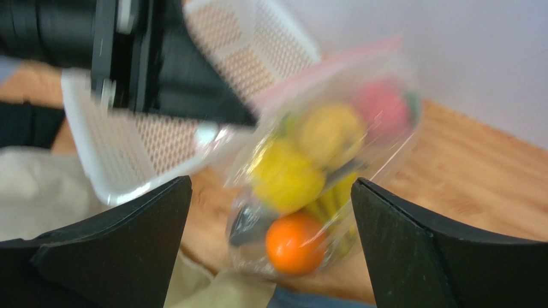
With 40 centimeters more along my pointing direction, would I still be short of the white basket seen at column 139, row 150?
nope
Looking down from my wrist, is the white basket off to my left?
yep
